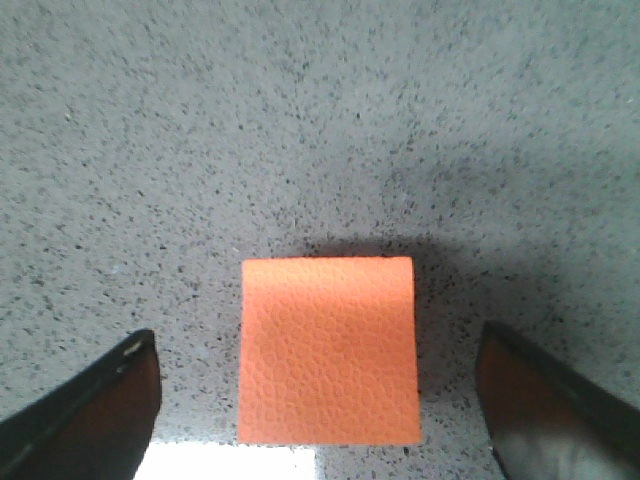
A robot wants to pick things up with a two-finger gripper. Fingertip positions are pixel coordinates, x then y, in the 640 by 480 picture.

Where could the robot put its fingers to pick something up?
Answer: [[226, 347], [434, 346]]

